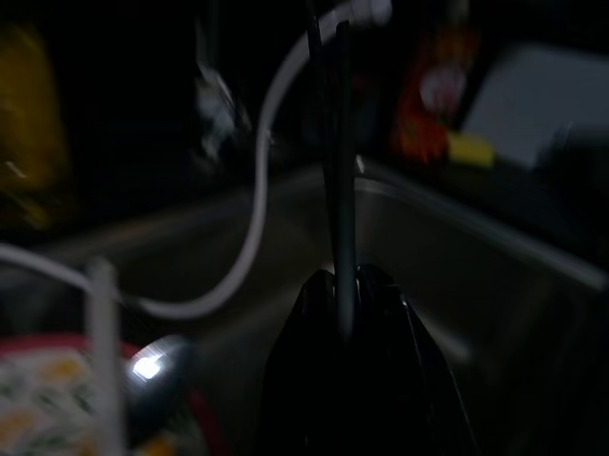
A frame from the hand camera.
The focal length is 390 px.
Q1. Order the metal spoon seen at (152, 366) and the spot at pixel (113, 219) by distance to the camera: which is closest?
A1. the metal spoon seen at (152, 366)

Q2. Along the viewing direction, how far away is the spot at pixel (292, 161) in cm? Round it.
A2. 57 cm

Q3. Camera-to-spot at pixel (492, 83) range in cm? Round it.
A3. 72 cm

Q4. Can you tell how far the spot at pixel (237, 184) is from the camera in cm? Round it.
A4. 49 cm

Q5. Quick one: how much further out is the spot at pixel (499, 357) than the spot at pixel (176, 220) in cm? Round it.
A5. 11 cm

